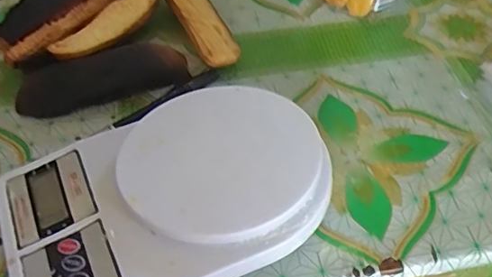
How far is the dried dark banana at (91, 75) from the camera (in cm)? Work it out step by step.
Edge pixels: (14, 102), (184, 56)
Real size ~ 15.1 cm
Apparent size = sqrt((184 - 14)**2 + (102 - 56)**2) = 176 px
Focal length ~ 520 px
Depth = focal length * real size / apparent size = 520 * 15.1 / 176 = 44.6 cm
